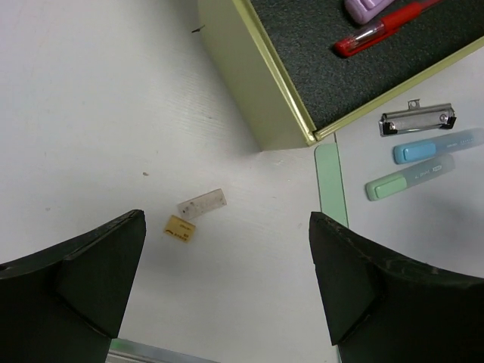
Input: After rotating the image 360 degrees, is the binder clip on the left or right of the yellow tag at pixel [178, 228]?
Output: right
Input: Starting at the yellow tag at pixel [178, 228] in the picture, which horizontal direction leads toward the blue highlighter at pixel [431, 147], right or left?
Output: right
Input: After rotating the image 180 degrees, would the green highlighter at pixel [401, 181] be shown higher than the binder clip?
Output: yes
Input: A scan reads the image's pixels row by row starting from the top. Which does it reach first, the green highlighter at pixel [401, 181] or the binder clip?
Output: the binder clip
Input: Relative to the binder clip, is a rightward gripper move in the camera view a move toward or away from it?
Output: toward
